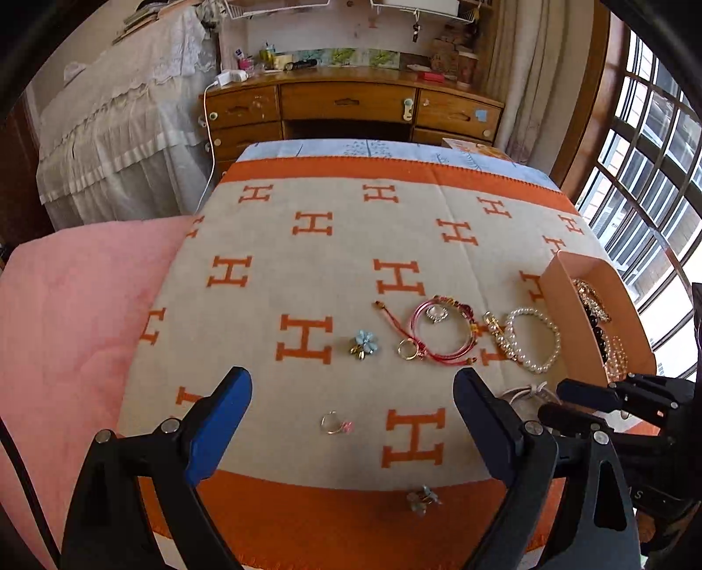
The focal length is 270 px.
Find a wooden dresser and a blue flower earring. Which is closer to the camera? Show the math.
Wooden dresser: at (320, 101), depth ≈ 78.6 cm
Blue flower earring: at (364, 341), depth ≈ 20.6 cm
Compare the depths: 20.6 < 78.6
Answer: blue flower earring
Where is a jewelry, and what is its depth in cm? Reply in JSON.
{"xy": [505, 339], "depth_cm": 21.8}
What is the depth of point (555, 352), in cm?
20.7
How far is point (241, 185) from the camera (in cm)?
36.2
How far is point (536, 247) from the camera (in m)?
0.30
